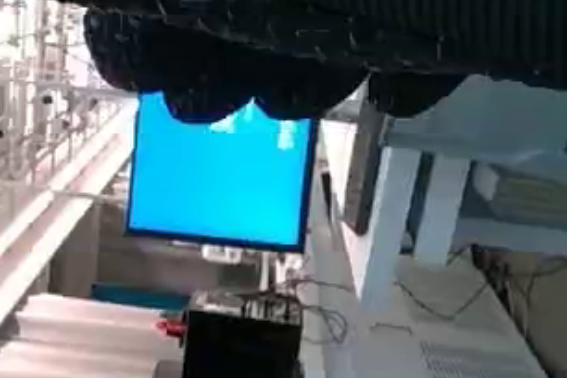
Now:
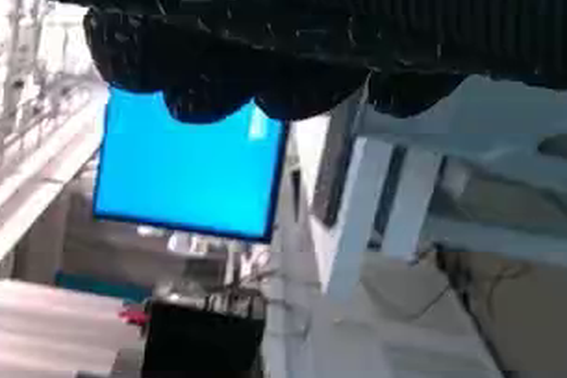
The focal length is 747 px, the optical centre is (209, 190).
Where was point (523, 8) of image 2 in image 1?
on the gripper
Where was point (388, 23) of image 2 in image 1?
on the gripper
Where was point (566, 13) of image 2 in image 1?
on the gripper
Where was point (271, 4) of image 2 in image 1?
on the gripper
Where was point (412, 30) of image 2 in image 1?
on the gripper
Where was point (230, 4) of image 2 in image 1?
on the gripper
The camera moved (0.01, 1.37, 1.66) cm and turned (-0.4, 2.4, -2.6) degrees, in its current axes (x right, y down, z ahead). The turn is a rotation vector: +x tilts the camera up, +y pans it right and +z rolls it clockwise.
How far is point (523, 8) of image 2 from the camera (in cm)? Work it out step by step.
Match in image 1: it moves with the camera, so can't triangulate
Depth by eye ≈ 5.8 cm
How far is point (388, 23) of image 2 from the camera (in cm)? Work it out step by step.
Match in image 1: it moves with the camera, so can't triangulate
Depth by eye ≈ 6.3 cm
